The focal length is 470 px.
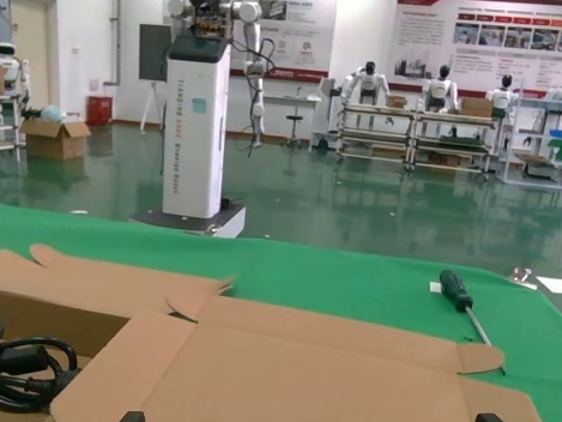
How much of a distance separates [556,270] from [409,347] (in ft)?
10.920

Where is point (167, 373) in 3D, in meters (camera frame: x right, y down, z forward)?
(-0.086, 0.123, 0.350)

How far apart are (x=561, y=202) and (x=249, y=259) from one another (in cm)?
534.7

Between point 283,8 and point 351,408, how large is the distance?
22.455 feet

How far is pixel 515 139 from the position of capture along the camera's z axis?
20.056ft

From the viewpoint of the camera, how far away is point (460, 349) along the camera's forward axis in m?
0.419

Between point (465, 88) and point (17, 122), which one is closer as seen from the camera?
point (17, 122)

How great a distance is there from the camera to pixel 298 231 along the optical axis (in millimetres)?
3501

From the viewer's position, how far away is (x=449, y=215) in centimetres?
428.1

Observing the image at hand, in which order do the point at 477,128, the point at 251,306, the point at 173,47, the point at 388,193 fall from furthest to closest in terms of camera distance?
the point at 477,128 > the point at 388,193 > the point at 173,47 > the point at 251,306

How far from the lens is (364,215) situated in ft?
13.315

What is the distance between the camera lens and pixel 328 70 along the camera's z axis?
21.653ft

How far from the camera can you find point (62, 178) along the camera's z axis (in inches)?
168.06

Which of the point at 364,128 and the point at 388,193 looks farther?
the point at 364,128

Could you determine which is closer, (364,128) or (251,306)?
(251,306)

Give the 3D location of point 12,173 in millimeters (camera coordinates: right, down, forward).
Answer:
(-2452, -344, 4241)

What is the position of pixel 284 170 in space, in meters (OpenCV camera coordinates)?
(0.038, -0.446, 5.307)

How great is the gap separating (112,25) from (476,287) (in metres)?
7.507

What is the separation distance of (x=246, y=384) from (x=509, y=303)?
1.539ft

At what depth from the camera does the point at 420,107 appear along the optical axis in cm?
626.3

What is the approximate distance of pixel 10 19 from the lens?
5.705 m

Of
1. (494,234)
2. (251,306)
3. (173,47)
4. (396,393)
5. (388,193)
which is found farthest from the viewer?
(388,193)

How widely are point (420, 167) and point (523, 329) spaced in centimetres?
599.2
